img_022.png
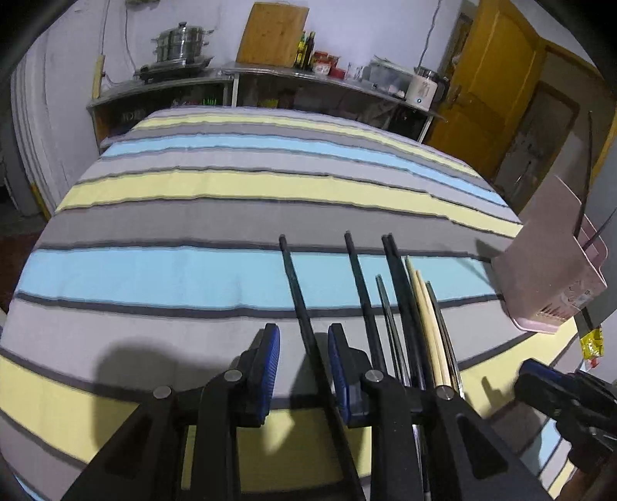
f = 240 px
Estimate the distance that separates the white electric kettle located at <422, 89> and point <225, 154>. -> approx 118.8 cm
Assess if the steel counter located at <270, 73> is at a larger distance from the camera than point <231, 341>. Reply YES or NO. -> YES
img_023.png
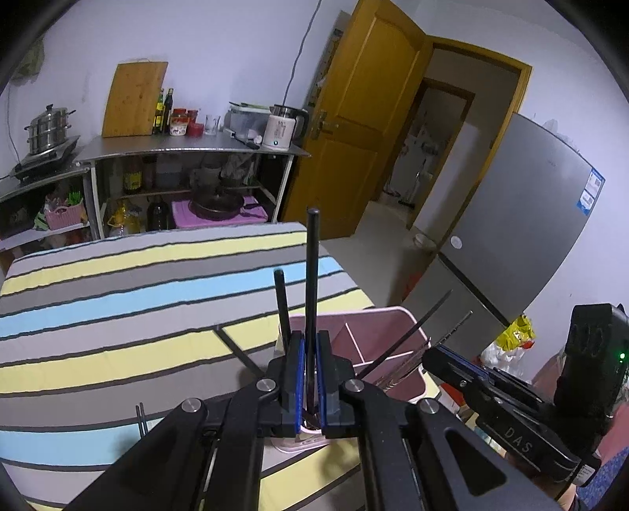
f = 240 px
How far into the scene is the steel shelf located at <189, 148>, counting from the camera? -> Depth: 84.8 cm.
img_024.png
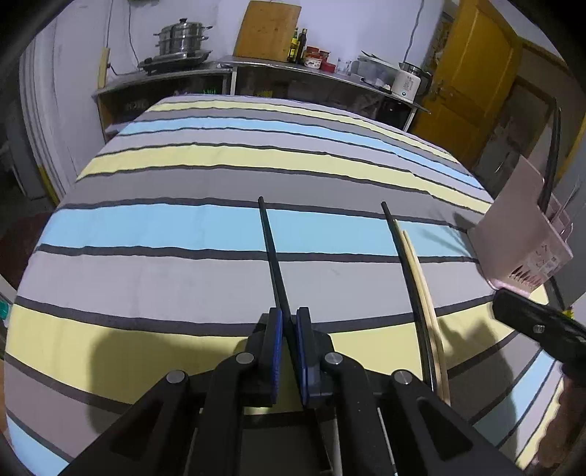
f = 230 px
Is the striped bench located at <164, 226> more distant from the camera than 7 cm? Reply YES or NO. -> YES
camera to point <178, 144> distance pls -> Somewhere near 22.0 cm.
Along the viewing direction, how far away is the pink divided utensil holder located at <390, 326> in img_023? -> 25.9 cm or so.
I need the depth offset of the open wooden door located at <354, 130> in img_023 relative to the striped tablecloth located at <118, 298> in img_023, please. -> Looks like 107.0 cm.
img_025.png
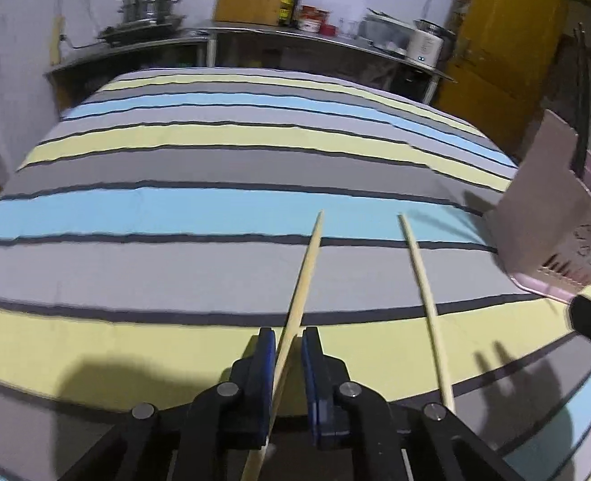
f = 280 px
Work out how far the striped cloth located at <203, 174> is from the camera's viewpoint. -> About 19.6 cm from the camera.
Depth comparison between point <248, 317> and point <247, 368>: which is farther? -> point <248, 317>
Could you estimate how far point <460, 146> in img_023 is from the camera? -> 205.0 cm.
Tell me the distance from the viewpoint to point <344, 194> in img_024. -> The depth is 21.1 cm.
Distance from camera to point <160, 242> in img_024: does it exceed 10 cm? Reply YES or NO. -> YES
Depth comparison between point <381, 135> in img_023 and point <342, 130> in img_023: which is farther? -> Point <381, 135> in img_023 is deeper.
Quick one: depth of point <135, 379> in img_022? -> 9.1 cm from the camera.
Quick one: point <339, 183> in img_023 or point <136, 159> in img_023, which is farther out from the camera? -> That's point <339, 183> in img_023.
